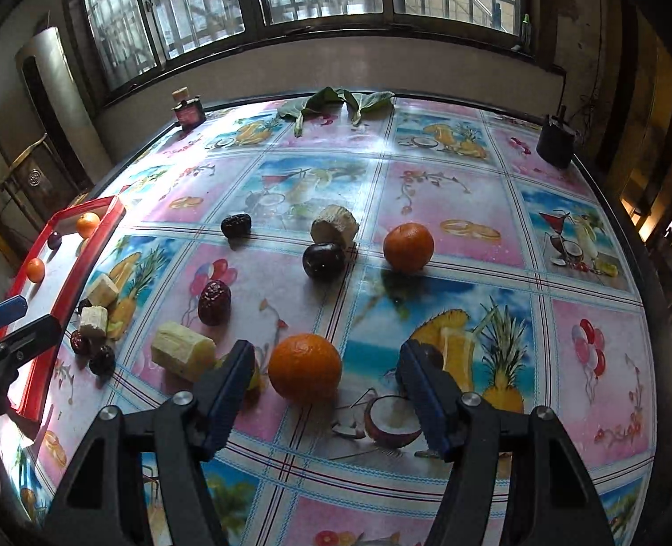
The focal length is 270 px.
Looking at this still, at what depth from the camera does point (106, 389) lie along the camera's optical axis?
14.2cm

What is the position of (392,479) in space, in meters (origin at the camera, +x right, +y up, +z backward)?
(0.030, -0.104, -0.108)

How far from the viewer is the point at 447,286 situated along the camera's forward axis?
0.175 m

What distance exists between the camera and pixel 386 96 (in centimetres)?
36.8

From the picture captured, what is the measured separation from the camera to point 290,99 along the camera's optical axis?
446 mm

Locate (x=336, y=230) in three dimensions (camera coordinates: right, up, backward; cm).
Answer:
(0.0, 2.8, -17.8)

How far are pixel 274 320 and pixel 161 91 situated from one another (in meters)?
1.626

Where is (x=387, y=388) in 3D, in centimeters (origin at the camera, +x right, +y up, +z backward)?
(2.9, -6.3, -14.0)

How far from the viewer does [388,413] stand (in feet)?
0.429

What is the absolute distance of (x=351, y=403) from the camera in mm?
136

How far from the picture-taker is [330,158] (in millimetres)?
286

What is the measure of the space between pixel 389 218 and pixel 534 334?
0.473 ft

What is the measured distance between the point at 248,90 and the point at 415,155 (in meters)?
1.165

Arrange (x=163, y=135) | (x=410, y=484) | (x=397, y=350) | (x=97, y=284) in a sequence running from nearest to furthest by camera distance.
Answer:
(x=410, y=484), (x=397, y=350), (x=97, y=284), (x=163, y=135)

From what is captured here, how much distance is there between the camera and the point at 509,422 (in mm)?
66

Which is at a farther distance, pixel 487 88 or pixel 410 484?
pixel 487 88

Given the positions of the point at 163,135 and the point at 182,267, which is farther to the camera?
the point at 163,135

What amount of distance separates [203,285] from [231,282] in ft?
0.080

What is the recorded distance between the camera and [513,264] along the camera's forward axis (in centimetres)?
18.0

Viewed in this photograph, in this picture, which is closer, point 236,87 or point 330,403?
point 330,403

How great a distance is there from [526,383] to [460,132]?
1.073ft

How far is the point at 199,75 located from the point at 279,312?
143.2 cm

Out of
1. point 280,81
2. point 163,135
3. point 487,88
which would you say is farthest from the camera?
point 280,81
